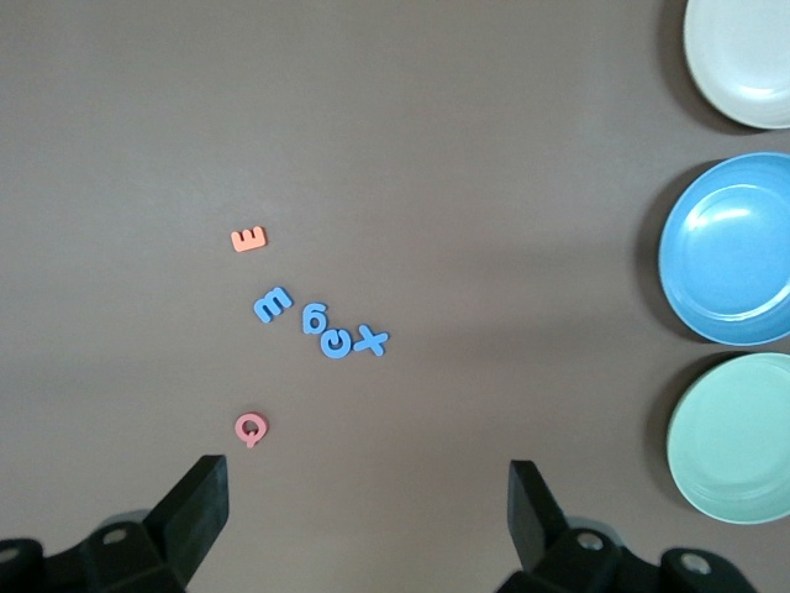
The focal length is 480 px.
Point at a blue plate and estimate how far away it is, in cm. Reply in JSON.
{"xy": [725, 240], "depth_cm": 50.6}
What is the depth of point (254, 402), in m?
0.52
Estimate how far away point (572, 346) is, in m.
0.52
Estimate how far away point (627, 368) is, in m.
0.53
